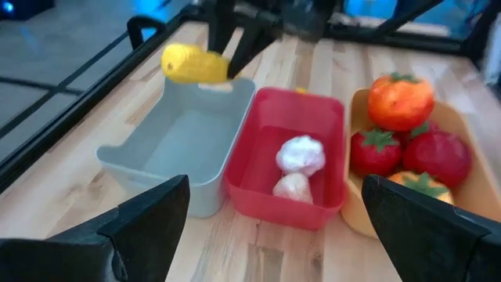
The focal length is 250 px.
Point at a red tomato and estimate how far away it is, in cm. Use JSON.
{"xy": [437, 153], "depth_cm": 27.3}
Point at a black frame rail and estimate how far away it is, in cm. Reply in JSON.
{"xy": [14, 164], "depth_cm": 32.7}
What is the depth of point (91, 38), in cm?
240.4
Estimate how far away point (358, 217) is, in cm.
26.8
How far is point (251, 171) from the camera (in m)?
0.35
